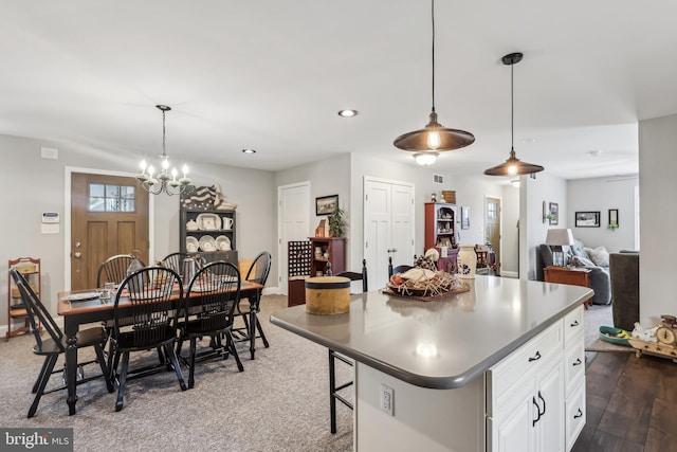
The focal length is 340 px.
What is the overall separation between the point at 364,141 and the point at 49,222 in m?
4.25

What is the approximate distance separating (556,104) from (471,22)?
1.80 m

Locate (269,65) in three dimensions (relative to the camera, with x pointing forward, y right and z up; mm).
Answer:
(2428, -489, 1136)

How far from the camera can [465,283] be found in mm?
2389

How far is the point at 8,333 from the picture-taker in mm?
4023

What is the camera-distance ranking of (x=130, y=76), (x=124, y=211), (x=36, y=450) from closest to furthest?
1. (x=36, y=450)
2. (x=130, y=76)
3. (x=124, y=211)

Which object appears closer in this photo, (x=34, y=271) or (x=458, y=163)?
(x=34, y=271)

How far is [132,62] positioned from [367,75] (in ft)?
5.44

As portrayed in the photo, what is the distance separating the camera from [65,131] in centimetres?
403

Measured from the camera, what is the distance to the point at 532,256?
21.6ft

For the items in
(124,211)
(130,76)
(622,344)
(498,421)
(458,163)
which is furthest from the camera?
(458,163)

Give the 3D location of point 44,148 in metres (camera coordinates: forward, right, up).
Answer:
(4.46, -3.81, 1.00)

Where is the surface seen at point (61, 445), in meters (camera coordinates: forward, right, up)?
(2.11, -1.69, -1.34)

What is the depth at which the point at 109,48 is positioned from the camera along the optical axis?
2182mm

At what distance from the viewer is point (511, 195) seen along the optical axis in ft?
29.6

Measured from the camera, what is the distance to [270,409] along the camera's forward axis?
2457 mm

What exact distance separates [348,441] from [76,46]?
2971mm

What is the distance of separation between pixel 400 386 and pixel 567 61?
245 cm

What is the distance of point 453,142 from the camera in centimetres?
181

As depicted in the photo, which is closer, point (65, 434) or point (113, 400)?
point (65, 434)

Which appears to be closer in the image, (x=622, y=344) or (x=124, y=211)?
(x=622, y=344)

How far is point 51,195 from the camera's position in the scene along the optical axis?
4504 mm

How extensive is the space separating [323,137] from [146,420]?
334 centimetres
